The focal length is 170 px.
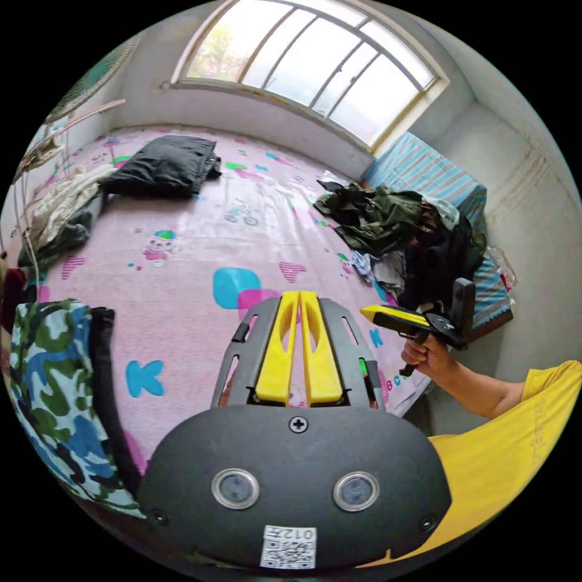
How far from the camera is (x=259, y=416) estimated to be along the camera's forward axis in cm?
4.8

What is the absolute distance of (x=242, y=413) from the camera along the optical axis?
49 millimetres

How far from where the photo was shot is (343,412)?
0.162 feet

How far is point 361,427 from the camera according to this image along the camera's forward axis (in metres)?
0.04

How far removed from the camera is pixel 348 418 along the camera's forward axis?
0.155 feet

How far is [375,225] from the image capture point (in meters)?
0.62
